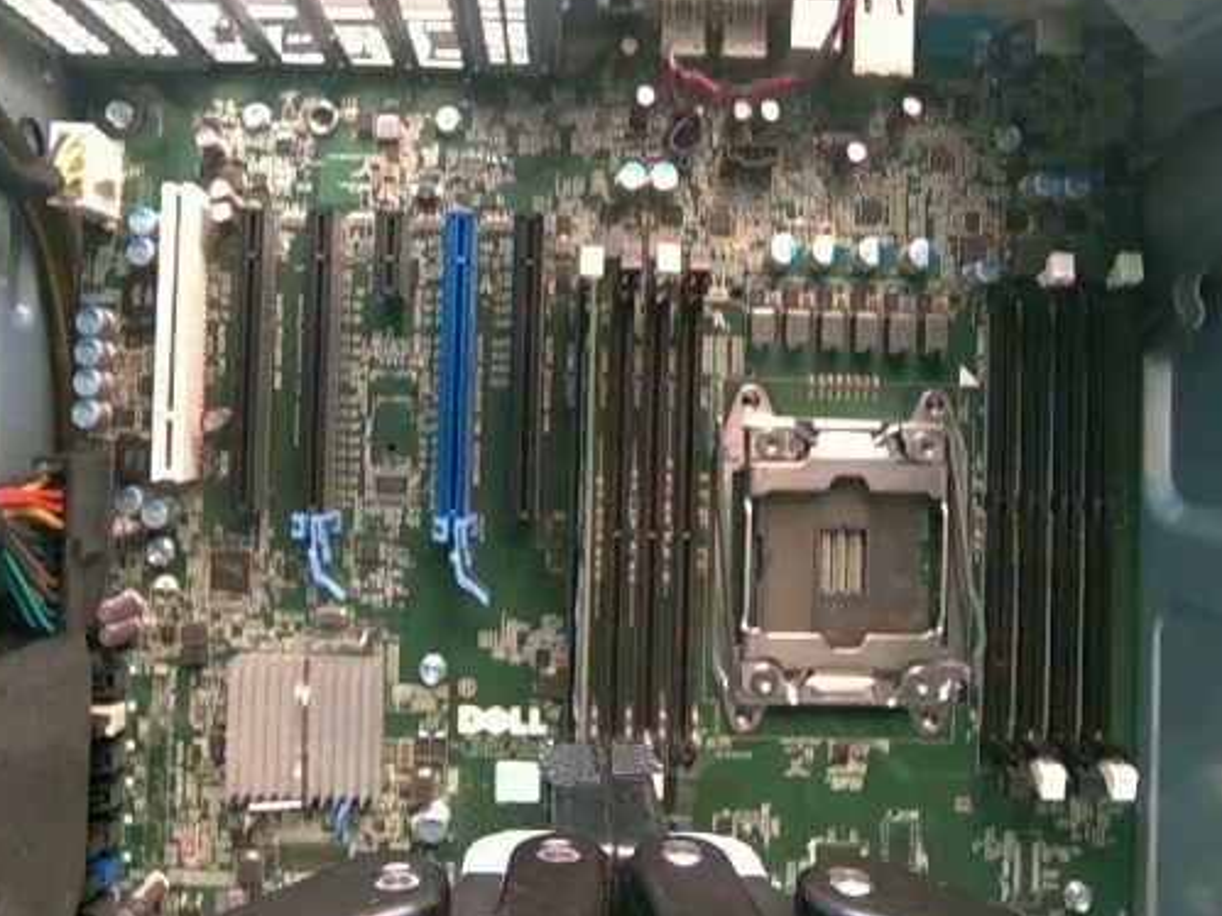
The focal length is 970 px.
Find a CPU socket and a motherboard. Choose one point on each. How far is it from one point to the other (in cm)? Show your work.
CPU socket: pixel (841, 611), depth: about 28.8 cm
Motherboard: pixel (601, 405), depth: about 29.0 cm
Gap in the image plane: about 9.4 cm
Depth gap = 29.0 - 28.8 = 0.2 cm
Straight-line distance = sqrt(gap in the image plane^2 + depth gap^2) = sqrt(9.4^2 + 0.2^2) = 9.4 cm
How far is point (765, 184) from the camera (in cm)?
29.4
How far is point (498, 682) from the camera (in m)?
0.289
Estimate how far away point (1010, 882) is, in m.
0.289
